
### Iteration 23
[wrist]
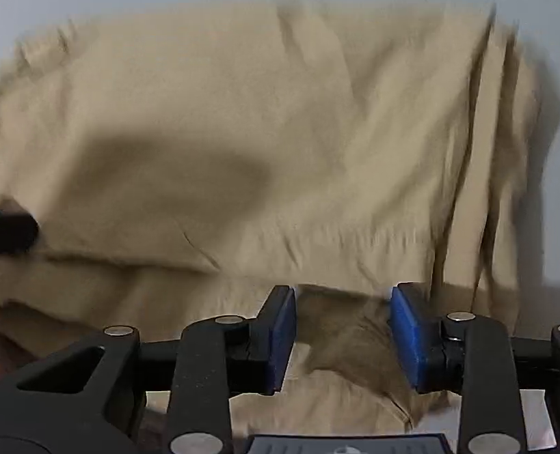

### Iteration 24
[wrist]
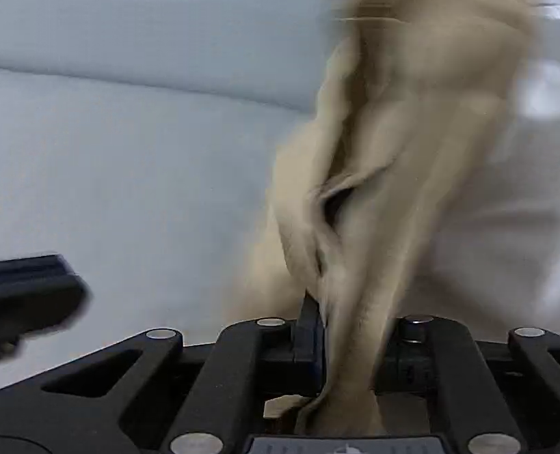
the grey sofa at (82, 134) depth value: 0.442 metres.
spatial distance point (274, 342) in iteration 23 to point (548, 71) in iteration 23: 0.248 metres.
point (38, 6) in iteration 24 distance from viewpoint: 0.551 metres.
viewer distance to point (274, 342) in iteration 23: 0.098 metres.
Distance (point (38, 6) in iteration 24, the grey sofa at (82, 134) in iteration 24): 0.254 metres.
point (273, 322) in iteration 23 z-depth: 0.105 metres.
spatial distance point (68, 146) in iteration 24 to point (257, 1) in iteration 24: 0.247 metres.
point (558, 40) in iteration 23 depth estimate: 0.265 metres.
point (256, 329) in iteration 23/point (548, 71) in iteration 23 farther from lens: Point (548, 71) in iteration 23.
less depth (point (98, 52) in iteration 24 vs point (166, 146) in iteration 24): Point (166, 146) in iteration 24.
